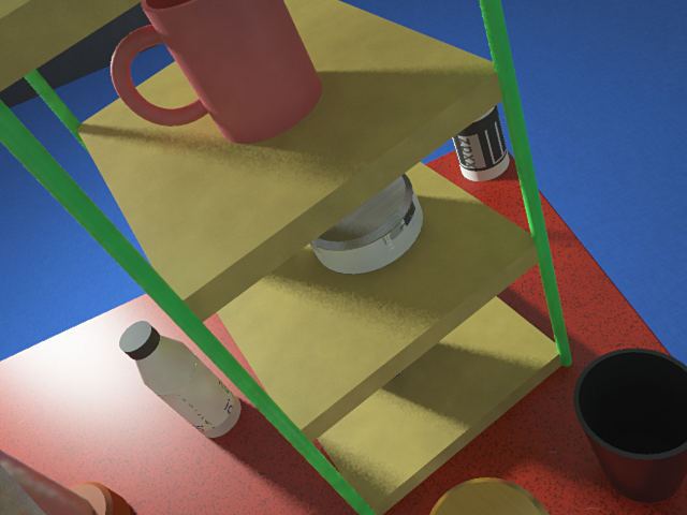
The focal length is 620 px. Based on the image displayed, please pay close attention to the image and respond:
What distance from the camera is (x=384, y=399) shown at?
0.52m

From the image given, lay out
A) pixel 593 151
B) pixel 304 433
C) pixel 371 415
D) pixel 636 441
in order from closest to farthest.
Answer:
pixel 304 433 < pixel 636 441 < pixel 371 415 < pixel 593 151

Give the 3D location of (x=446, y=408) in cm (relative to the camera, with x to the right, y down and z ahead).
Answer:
(8.2, 12.1, 49.9)

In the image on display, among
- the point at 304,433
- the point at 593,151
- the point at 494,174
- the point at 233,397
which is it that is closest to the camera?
the point at 304,433

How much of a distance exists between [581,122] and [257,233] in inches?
77.94

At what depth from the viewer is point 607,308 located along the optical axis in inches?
20.64

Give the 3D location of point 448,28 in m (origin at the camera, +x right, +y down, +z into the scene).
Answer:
(0.461, -1.010, 2.735)

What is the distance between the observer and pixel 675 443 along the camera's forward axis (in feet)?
1.38

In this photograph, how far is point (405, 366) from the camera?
39.7 cm

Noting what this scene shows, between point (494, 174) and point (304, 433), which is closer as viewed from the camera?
point (304, 433)

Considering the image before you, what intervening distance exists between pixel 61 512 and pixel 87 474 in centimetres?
11.1

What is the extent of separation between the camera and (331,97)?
1.156 feet

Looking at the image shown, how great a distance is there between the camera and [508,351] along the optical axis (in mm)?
512

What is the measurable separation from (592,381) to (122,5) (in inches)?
13.50

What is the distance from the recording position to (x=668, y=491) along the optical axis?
0.40 m

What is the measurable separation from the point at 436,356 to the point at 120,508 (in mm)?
309

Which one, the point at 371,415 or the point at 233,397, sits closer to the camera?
the point at 371,415

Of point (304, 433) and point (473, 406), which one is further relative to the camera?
point (473, 406)

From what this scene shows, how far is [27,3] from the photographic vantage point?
0.645ft

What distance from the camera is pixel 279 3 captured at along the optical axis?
1.048 feet

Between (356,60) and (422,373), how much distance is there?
0.900ft

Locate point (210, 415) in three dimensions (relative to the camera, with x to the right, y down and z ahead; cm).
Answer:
(-12.0, 14.3, 56.2)

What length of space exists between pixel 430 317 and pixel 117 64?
233 millimetres
